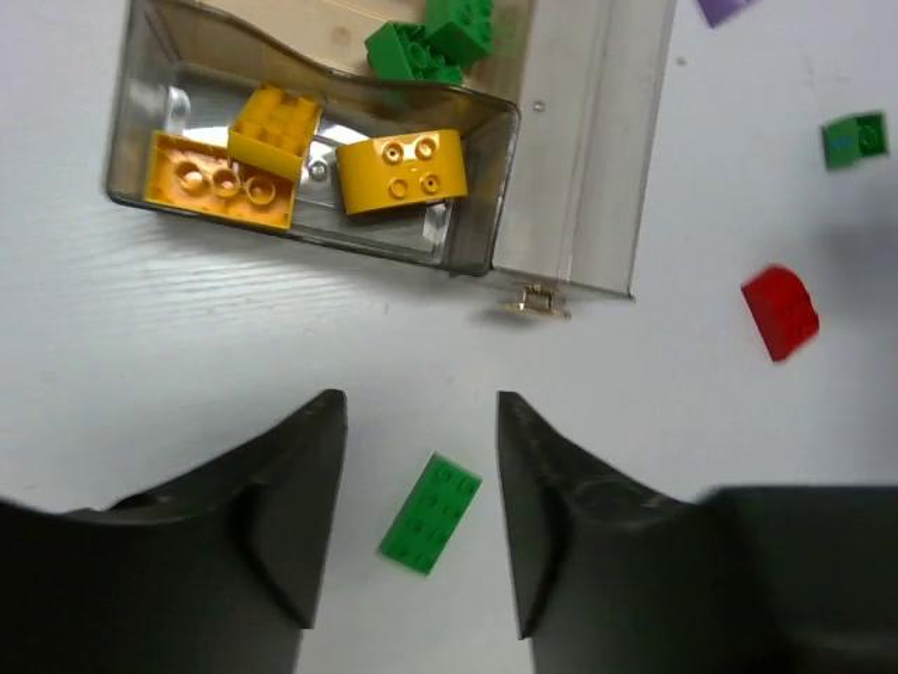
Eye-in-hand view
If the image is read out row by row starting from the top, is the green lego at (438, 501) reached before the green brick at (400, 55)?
no
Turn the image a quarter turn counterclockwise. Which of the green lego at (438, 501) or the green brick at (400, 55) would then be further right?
the green lego
